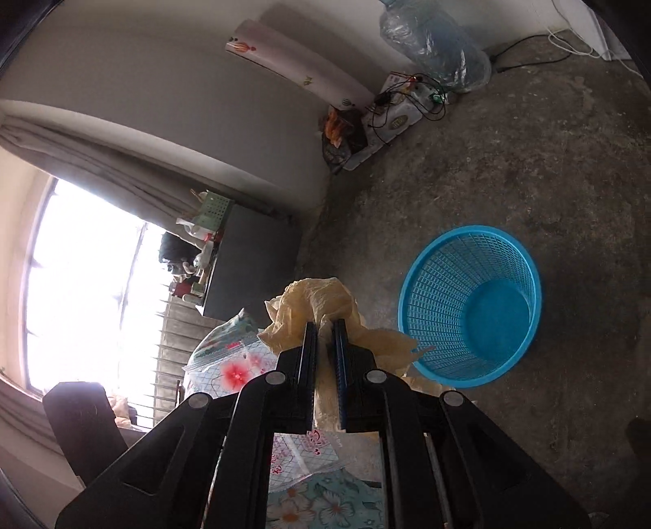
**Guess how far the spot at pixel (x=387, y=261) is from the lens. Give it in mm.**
776mm

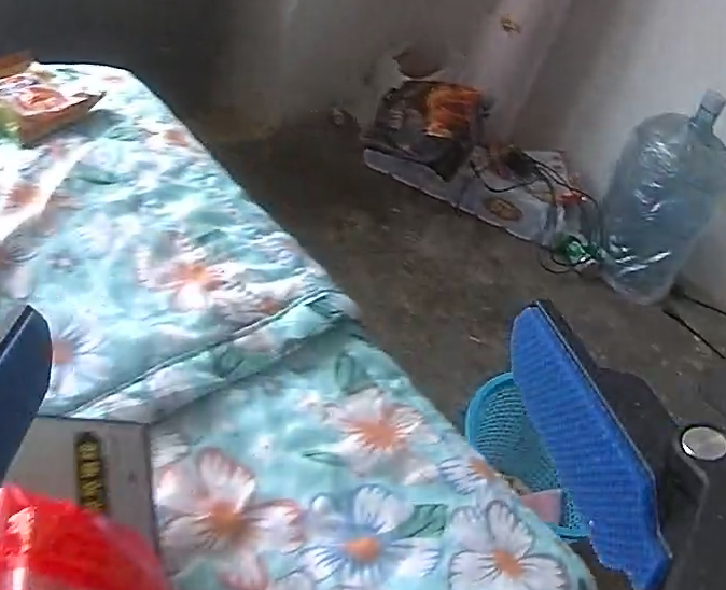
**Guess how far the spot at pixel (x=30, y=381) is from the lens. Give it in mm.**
99mm

